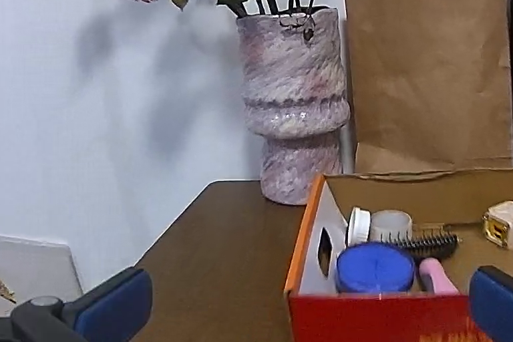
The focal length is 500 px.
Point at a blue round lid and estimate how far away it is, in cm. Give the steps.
Position in the image: (372, 267)
Endpoints: (336, 267), (414, 267)
Apparent size = 414 - 336 = 78 px
Real size ≈ 6.6 cm
Depth = focal length * real size / apparent size = 500 * 6.6 / 78 = 42.3 cm
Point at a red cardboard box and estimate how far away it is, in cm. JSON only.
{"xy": [338, 330], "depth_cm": 32.4}
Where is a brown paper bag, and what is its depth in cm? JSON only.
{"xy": [427, 50], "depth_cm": 59.2}
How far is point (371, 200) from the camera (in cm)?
53.4
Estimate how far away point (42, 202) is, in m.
0.86
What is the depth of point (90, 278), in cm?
89.4
